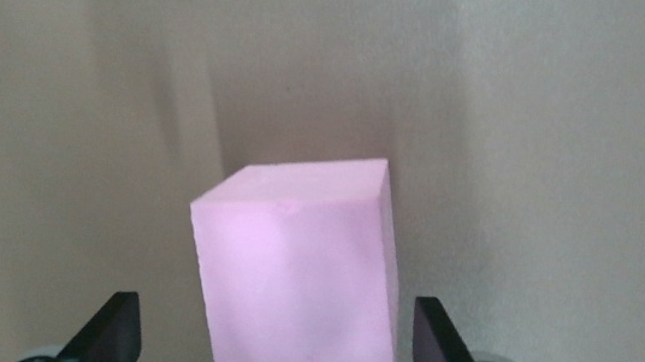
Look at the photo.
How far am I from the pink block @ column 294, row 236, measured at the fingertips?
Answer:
About 3.9 centimeters.
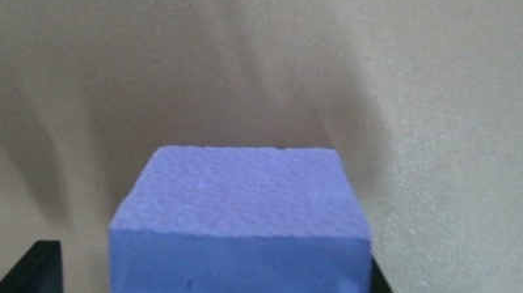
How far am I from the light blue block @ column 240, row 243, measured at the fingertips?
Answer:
About 6.6 centimeters.
